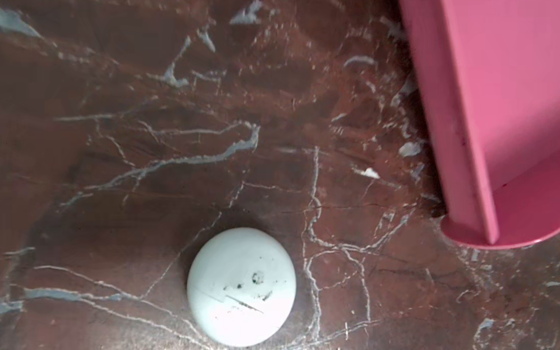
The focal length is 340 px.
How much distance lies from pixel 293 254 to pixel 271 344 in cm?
4.4

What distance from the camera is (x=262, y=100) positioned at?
16.4 cm

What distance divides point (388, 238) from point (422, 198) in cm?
2.8

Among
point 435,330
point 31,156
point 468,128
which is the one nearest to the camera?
point 31,156

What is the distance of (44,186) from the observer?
127 millimetres

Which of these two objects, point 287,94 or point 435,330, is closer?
point 287,94

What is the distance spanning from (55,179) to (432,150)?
0.189m

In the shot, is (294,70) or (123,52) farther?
(294,70)

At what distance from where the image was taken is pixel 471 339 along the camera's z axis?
0.221 m

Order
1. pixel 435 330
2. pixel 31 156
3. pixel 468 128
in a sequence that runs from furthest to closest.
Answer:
pixel 435 330
pixel 468 128
pixel 31 156

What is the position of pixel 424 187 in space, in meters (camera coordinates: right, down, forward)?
(0.077, 0.007, 0.203)

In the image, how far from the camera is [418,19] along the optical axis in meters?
0.163

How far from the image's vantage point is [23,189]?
12.4 centimetres

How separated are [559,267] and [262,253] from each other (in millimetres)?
211

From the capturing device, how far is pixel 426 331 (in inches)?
8.17

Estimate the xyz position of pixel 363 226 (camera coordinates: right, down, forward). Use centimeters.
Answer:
(4.2, 2.6, 18.8)

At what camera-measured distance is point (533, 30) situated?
210 mm

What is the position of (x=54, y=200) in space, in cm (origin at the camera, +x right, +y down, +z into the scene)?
(-9.3, 1.0, 12.9)

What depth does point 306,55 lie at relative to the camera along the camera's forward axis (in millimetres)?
172

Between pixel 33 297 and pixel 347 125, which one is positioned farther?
pixel 347 125

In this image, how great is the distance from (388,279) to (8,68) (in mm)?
202

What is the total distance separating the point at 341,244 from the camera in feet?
0.602

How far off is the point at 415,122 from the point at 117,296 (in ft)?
0.561
